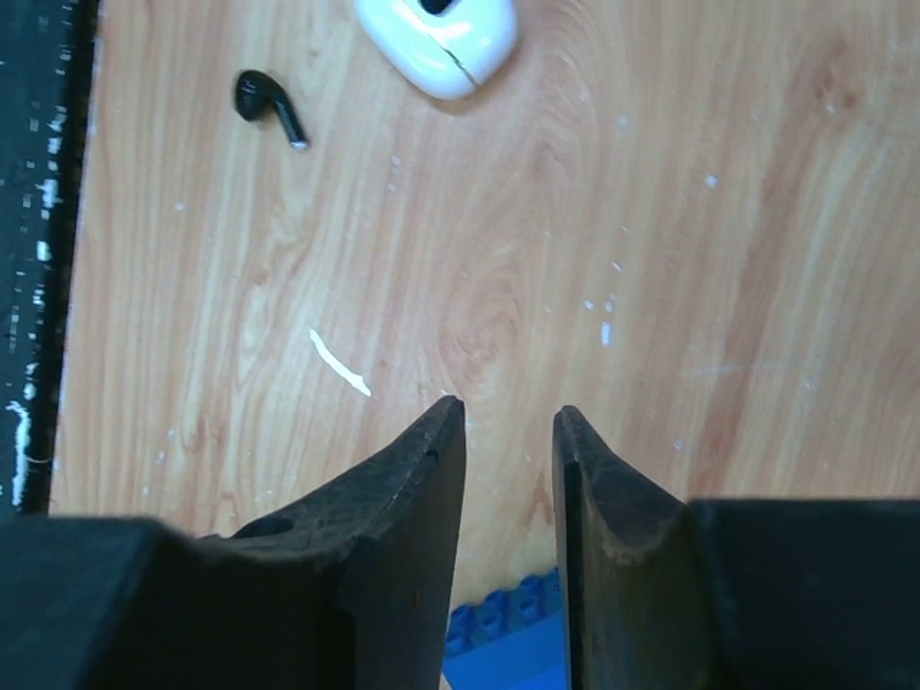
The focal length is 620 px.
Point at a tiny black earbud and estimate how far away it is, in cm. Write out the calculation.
Location: (260, 92)
Endpoints: (235, 85), (299, 122)
Apparent size = √((299 - 235)² + (122 - 85)²) = 74 px
Actual size ≈ 2.6 cm
Distance from the camera = focal length · actual size / apparent size = 620 · 2.6 / 74 = 21.8 cm
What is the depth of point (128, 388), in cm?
25.0
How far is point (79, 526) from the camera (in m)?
0.034
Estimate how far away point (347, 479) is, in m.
0.098
